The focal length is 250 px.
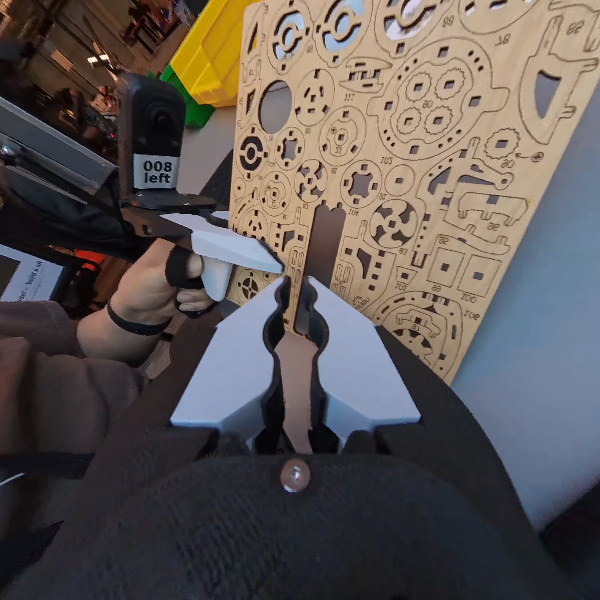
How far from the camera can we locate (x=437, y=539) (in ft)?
0.138

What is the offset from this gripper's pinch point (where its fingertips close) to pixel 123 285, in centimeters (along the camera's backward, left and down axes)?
(-9.2, 17.0, -0.1)

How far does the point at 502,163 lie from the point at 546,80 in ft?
0.085

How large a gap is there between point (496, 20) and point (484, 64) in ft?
0.041

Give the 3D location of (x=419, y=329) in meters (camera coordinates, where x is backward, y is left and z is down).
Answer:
(-0.119, -0.056, 0.014)

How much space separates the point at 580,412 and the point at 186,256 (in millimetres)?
233

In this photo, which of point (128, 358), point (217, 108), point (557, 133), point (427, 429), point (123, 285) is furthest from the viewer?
point (217, 108)

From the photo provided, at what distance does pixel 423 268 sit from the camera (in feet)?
0.373

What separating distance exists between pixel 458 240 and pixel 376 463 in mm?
93

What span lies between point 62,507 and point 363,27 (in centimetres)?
32.3

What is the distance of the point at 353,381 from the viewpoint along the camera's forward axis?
7.4cm

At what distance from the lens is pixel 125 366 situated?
278 mm

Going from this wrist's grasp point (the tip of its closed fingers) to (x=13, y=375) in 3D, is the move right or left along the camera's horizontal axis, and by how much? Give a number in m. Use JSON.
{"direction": "left", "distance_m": 0.227}

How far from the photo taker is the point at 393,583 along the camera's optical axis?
0.038 meters

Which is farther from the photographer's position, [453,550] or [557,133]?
[557,133]

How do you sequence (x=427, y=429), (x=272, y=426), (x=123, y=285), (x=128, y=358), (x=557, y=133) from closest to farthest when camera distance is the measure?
1. (x=427, y=429)
2. (x=557, y=133)
3. (x=272, y=426)
4. (x=123, y=285)
5. (x=128, y=358)

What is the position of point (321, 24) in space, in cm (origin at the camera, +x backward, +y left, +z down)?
(-11.9, -1.0, -13.1)

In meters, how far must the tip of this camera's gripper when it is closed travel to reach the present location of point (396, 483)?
0.117

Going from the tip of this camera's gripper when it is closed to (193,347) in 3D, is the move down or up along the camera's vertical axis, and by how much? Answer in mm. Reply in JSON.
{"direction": "down", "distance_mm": 30}

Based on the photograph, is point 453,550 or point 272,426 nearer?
point 453,550

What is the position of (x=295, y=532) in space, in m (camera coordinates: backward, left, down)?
(-0.043, 0.001, 0.040)

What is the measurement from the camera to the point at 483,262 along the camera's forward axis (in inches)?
3.96

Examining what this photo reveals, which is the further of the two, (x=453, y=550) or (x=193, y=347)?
(x=193, y=347)

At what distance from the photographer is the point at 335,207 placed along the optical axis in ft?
0.442

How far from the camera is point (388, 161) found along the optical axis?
114 millimetres

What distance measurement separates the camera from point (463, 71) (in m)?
0.094

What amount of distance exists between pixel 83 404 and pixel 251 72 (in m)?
0.284
